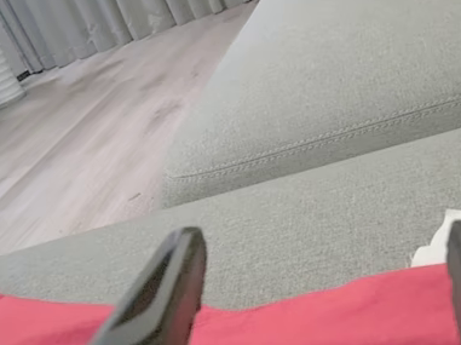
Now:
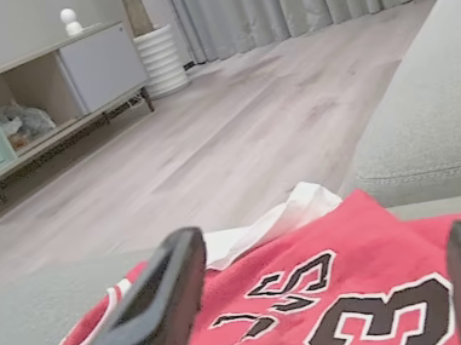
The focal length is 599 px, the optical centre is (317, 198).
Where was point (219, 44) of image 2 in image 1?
[56, 50]
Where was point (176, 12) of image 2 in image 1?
[2, 19]
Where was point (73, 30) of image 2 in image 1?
out of view
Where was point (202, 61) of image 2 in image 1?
[38, 69]
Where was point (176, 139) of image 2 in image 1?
[10, 155]
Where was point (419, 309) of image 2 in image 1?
hidden
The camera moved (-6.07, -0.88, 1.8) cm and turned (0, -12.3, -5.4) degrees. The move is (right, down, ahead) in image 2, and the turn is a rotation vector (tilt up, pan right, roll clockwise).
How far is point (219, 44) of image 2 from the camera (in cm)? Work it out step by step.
In image 1: (56, 50)
Lens distortion: small
Corrected for the turn = (56, 50) rotated by (0, 12.3, 5.4) degrees = (211, 43)
Disparity in x = 211 − 219 = -8 px, too small to triangulate
Depth by eye ≈ 396.1 cm
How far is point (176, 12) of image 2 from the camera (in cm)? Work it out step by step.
In image 1: (2, 19)
Lens distortion: small
Corrected for the turn = (2, 19) rotated by (0, 12.3, 5.4) degrees = (168, 12)
Disparity in x = 168 − 176 = -8 px, too small to triangulate
Depth by eye ≈ 395.1 cm
